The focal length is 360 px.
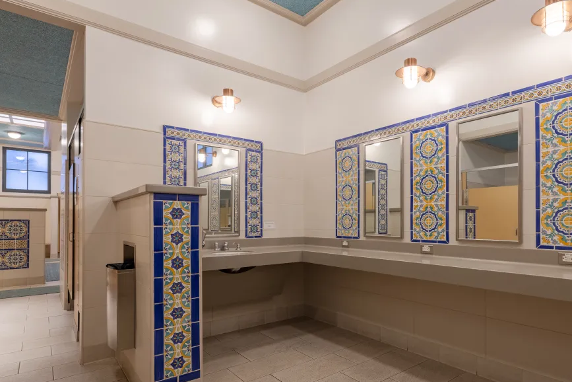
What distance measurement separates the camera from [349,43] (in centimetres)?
391

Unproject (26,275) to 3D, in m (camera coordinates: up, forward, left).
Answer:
(-1.45, 6.53, 4.37)

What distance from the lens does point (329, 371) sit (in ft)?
8.89

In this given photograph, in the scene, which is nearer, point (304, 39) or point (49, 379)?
point (49, 379)

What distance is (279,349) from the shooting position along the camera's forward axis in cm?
320

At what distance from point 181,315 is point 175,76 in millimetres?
2318

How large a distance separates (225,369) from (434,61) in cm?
306

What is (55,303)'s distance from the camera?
5298 millimetres

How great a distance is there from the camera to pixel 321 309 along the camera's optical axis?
4078 millimetres

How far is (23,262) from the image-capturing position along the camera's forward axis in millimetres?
6530

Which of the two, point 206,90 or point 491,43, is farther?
point 206,90

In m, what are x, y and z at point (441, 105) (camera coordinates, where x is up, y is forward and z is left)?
(0.70, 2.90, -1.29)

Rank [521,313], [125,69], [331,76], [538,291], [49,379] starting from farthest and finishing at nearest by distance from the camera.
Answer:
[331,76]
[125,69]
[49,379]
[521,313]
[538,291]

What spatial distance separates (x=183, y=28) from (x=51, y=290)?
486 centimetres

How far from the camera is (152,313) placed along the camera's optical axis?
225cm

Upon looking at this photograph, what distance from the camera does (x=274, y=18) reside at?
4375mm

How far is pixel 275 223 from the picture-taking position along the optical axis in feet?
13.6

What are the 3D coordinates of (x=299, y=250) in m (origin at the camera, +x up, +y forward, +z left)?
(-0.59, 3.52, -0.14)

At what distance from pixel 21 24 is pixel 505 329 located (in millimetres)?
4983

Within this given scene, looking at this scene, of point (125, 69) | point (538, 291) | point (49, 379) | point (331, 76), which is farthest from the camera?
point (331, 76)

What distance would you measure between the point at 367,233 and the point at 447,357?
4.26 ft

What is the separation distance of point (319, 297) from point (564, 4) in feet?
11.2

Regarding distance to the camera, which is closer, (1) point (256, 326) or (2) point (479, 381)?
(2) point (479, 381)
